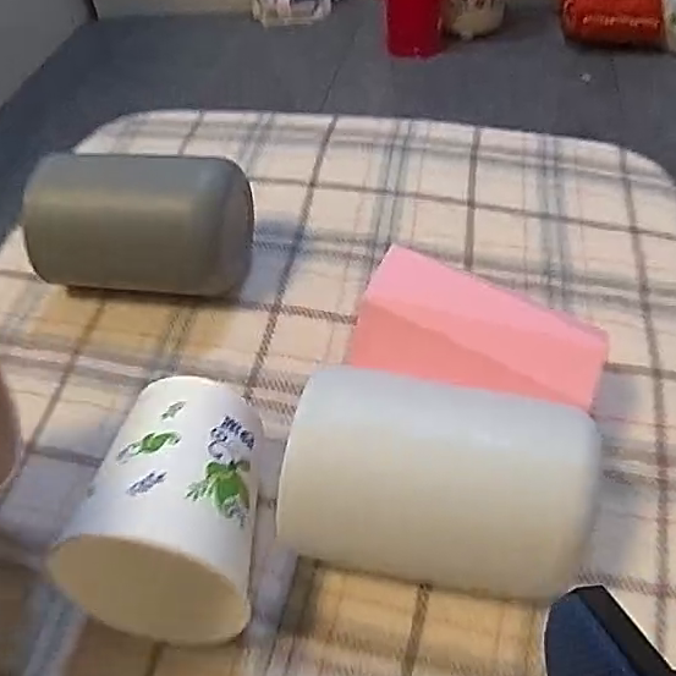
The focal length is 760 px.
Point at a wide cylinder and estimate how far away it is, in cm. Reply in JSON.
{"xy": [422, 482], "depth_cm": 22.8}
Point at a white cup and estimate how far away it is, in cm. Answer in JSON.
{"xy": [150, 553], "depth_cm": 22.9}
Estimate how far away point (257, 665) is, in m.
0.260
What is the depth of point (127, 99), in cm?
157.7
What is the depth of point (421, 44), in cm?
149.0
